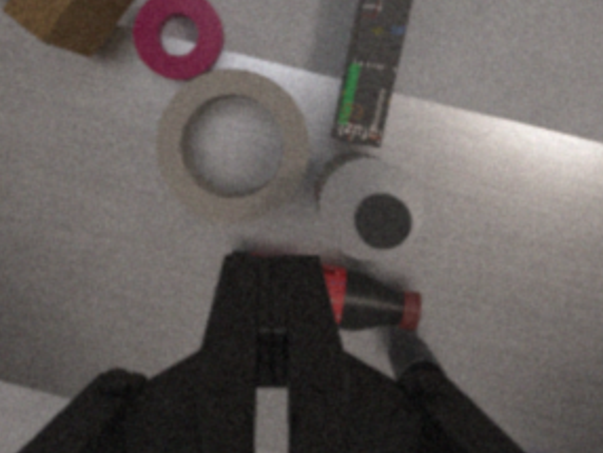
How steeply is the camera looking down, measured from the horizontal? Approximately 81 degrees
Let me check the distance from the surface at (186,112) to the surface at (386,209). Approximately 0.18m
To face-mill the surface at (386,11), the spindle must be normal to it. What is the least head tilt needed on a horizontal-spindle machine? Approximately 90 degrees
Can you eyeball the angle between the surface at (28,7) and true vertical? Approximately 90 degrees
